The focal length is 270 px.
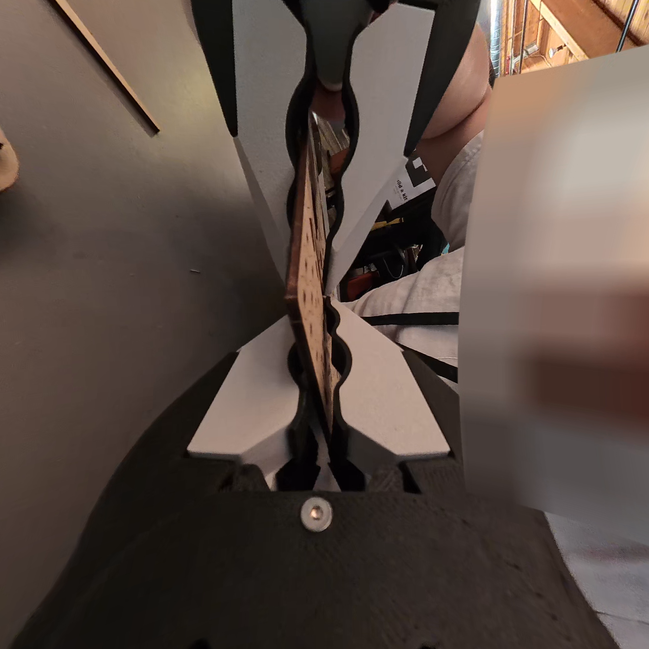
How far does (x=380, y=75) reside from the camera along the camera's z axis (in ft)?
0.31

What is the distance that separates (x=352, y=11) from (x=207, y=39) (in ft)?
0.18

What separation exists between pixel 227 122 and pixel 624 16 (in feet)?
18.05

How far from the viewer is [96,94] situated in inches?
4.70

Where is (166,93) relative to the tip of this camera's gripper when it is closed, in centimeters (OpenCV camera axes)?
(-9.1, -12.0, 0.5)

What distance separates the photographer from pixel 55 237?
9.3cm

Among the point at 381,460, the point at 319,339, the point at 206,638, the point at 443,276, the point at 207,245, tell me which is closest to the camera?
the point at 206,638

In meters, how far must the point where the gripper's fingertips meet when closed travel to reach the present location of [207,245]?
0.07

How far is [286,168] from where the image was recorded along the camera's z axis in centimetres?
10.4

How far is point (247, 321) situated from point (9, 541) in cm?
11.8

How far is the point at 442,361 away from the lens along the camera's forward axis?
0.894 ft

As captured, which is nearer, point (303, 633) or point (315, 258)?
point (303, 633)

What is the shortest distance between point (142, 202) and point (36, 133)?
0.04 meters

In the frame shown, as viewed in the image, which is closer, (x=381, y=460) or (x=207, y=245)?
(x=381, y=460)

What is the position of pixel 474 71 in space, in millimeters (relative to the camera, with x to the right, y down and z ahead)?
(132, -223, 241)

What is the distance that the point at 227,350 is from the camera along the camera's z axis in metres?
0.15

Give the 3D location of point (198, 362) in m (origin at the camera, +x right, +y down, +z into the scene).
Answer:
(-0.060, 0.018, 0.129)

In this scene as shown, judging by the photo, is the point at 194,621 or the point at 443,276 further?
the point at 443,276

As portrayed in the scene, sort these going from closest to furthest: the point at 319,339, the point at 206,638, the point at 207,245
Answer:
1. the point at 206,638
2. the point at 319,339
3. the point at 207,245

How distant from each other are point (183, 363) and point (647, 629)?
0.31m

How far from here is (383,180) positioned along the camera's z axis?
4.11 inches

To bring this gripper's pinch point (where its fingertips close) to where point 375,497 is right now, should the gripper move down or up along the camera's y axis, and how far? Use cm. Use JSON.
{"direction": "down", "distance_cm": 4.8}

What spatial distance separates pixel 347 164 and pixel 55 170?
106 millimetres

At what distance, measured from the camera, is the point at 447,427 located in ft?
0.23

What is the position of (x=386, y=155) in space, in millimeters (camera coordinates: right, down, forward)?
(23, -63, 101)

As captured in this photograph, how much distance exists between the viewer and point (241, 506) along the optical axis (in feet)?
0.17

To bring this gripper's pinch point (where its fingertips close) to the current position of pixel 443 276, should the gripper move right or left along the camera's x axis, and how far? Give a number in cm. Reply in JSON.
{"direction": "right", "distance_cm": 13.9}
